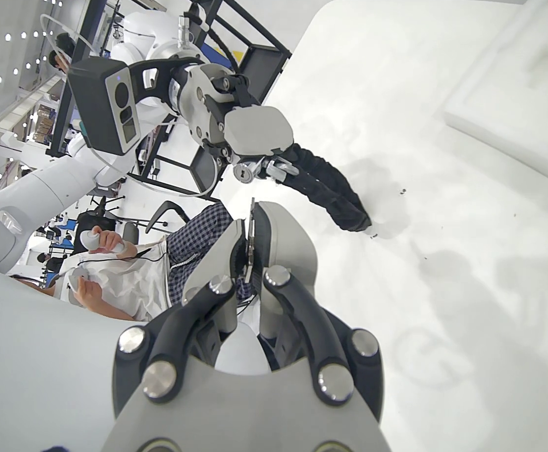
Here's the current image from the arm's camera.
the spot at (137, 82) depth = 8.0 inches
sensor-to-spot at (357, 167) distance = 17.1 inches
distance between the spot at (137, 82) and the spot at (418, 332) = 17.8 inches
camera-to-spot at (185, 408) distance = 2.1 inches
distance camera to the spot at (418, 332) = 12.9 inches
